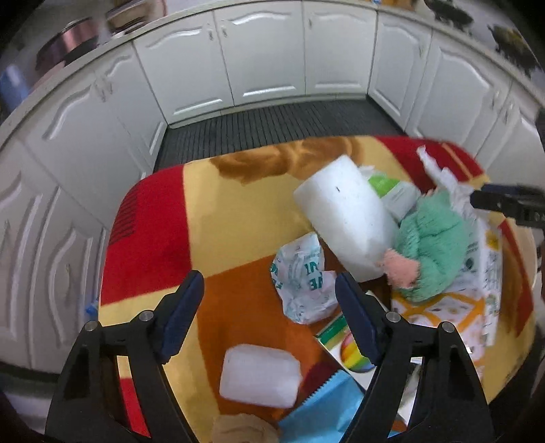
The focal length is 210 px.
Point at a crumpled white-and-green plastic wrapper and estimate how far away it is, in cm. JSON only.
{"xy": [303, 286], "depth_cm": 13.6}
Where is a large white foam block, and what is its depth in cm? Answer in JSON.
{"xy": [344, 221], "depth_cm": 13.1}
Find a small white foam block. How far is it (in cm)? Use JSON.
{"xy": [260, 375], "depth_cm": 8.5}
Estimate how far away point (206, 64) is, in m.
0.860
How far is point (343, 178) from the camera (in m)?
0.138
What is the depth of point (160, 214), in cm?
21.1
